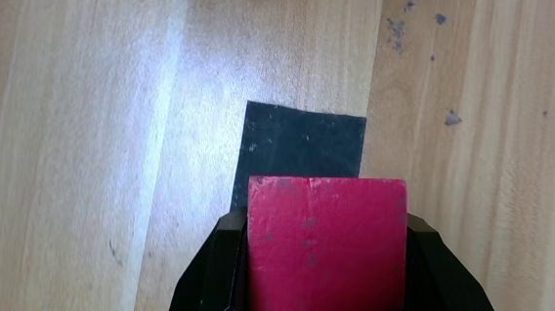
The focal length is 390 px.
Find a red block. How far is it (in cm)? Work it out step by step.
Location: (328, 236)
Edges: (248, 255), (404, 258)
Span in the image = √((404 − 248)² + (258 − 255)²) = 156 px
Actual span ≈ 4.2 cm
Distance = focal length × actual span / span in the image = 390 × 4.2 / 156 = 10.5 cm
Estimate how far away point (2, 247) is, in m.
0.16
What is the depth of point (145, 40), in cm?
16.1
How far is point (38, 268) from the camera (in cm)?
15.5
